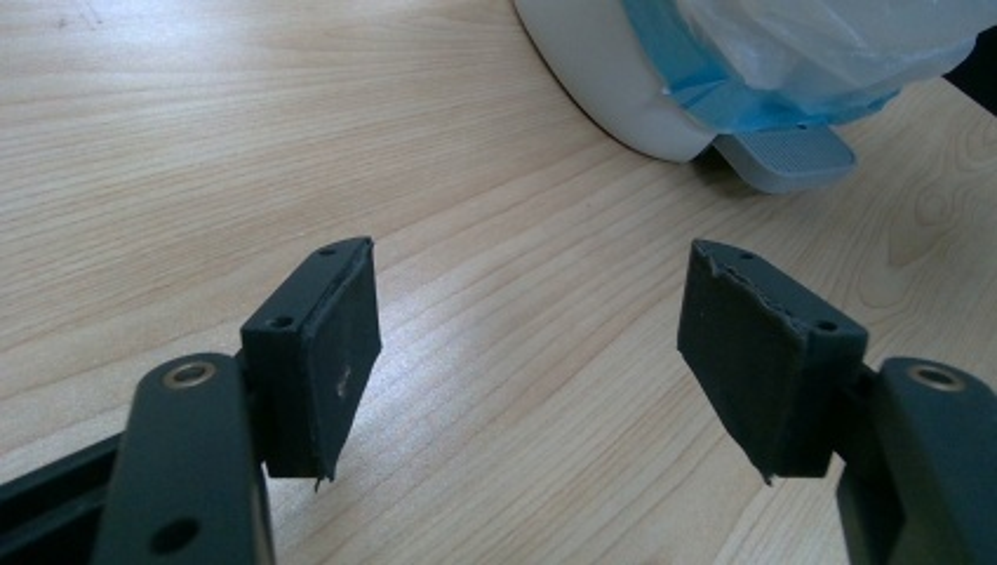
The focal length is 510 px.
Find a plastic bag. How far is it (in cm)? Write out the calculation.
Position in the image: (791, 62)
Edges: (657, 65), (953, 65)
Size in the image = 953 - 657 = 296 px
Real size ≈ 11.4 cm
Depth = focal length · real size / size in the image = 510 · 11.4 / 296 = 19.6 cm
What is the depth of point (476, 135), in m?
0.219
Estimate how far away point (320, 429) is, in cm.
7.8
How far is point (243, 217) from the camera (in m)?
0.165
